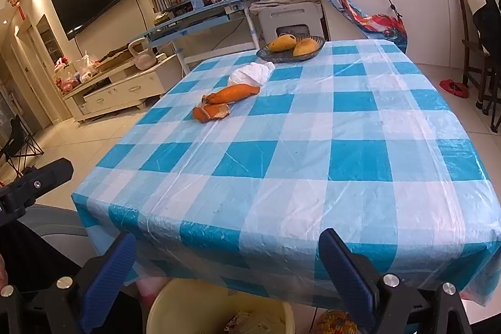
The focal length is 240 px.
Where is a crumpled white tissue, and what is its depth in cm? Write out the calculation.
Pixel: (252, 73)
Endpoints: (230, 74), (271, 74)
Size in the image = 271 − 230 = 41 px
True size ≈ 6.5 cm
Depth = focal length × true size / size in the image = 240 × 6.5 / 41 = 38.0 cm
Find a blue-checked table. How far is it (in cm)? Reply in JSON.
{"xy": [304, 157], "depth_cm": 20.6}
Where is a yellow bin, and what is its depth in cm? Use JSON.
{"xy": [167, 310], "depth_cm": 32.6}
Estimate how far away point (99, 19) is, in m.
1.702
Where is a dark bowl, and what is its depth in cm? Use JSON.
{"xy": [266, 55], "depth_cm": 45.6}
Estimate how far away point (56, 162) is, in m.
0.141
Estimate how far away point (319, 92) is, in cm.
29.1
